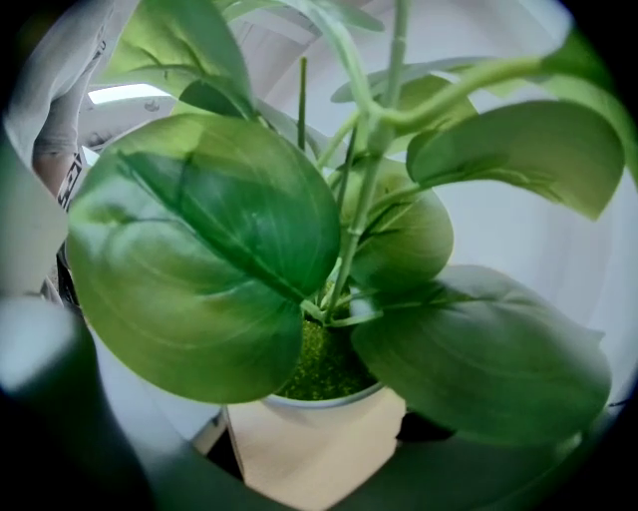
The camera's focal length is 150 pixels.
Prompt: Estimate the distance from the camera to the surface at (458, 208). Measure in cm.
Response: 50.3 cm

